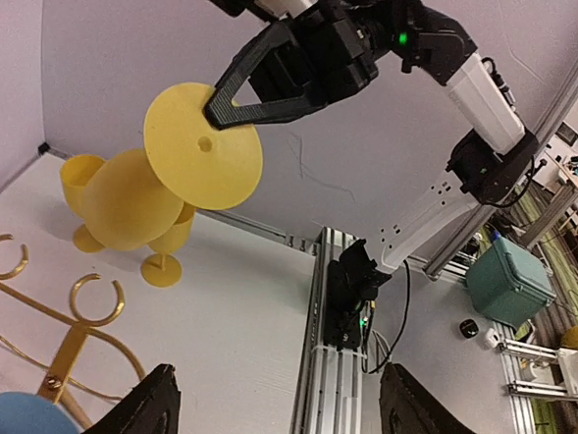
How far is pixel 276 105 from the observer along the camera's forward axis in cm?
19.5

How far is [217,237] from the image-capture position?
2.226 ft

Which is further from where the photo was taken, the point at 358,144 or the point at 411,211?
the point at 358,144

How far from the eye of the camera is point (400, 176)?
2.157ft

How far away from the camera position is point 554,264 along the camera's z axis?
2.946 meters

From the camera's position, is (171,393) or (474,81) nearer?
(171,393)

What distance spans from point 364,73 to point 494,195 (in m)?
0.314

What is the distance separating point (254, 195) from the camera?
2.394 feet

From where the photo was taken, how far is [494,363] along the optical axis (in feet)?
2.133

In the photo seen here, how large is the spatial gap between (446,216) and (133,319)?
1.679 ft

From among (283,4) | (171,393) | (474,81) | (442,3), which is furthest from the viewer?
(442,3)

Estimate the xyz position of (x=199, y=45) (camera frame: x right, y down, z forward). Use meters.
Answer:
(-0.159, -0.306, 0.530)

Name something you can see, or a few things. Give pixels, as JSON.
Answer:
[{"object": "yellow glass", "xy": [204, 146]}]

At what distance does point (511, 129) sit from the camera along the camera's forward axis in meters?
0.335

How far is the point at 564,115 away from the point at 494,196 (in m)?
0.313

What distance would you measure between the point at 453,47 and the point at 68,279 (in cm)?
63.7

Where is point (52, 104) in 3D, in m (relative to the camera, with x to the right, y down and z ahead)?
(-0.559, -0.264, 0.622)

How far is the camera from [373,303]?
629mm
